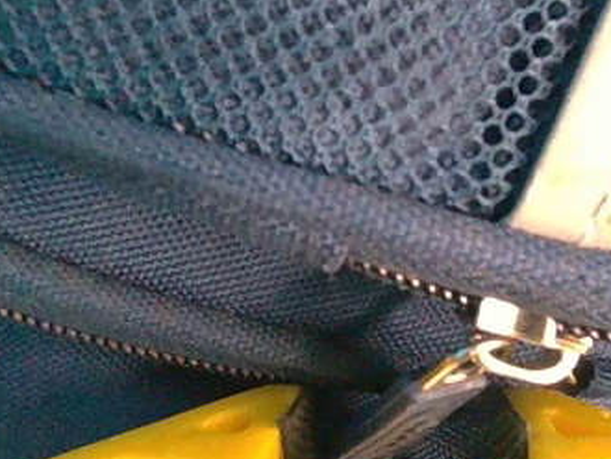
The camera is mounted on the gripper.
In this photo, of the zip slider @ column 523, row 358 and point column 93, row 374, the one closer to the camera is the zip slider @ column 523, row 358.
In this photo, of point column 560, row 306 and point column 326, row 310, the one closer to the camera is point column 560, row 306.
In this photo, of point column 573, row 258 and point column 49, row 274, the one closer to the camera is point column 573, row 258.
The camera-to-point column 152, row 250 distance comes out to 0.078 meters.
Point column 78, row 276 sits 0.079 meters from the camera.
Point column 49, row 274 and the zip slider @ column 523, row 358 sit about 0.049 meters from each other.
